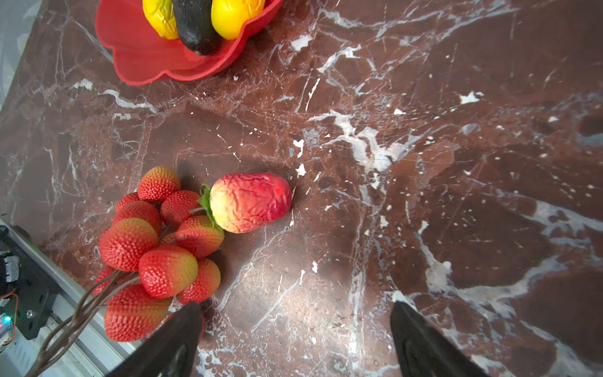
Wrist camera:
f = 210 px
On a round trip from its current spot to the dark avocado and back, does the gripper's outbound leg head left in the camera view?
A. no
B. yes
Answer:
B
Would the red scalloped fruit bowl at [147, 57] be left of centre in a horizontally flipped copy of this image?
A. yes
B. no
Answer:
B
